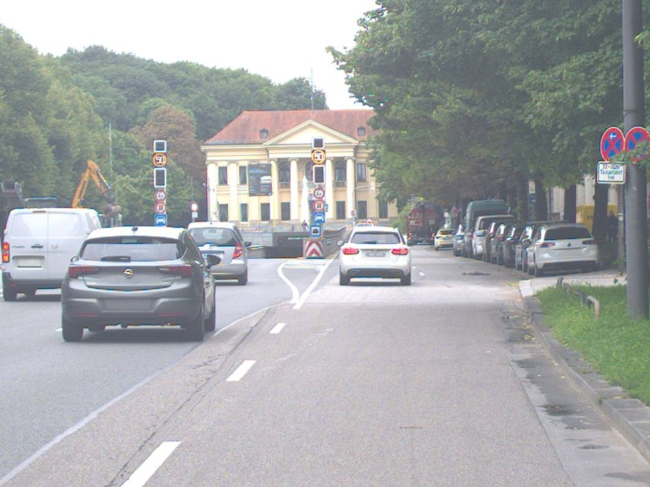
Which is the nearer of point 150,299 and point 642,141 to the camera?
point 642,141

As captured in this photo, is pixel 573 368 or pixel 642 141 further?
pixel 642 141

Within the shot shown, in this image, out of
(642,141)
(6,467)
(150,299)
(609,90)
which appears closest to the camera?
(6,467)

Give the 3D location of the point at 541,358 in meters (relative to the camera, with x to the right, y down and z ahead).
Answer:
(2.44, 1.30, 24.22)

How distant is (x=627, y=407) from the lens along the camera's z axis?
16.4 meters

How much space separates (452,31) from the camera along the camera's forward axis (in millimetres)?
32615

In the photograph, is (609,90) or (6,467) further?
(609,90)

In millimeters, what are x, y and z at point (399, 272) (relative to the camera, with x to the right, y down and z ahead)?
(1823, 701, 52094)

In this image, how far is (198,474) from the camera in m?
13.1

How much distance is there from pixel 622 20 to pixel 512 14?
155 inches

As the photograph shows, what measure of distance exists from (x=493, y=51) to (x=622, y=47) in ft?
13.1

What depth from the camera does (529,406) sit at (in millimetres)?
17718

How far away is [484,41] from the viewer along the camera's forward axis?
32.2 metres

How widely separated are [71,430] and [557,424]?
144 inches

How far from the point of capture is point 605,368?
20.6 m

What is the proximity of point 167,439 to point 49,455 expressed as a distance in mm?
1268

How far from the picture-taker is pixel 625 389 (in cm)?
1814

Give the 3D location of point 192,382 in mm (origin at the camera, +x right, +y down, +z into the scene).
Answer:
(-1264, 1320, 20573)

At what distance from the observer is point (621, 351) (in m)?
20.1

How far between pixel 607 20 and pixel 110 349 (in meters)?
8.19

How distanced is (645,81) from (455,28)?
589 cm

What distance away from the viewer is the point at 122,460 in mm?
13753

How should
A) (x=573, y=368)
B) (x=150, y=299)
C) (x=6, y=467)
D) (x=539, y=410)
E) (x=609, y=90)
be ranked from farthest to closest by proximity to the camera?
(x=609, y=90)
(x=150, y=299)
(x=573, y=368)
(x=539, y=410)
(x=6, y=467)
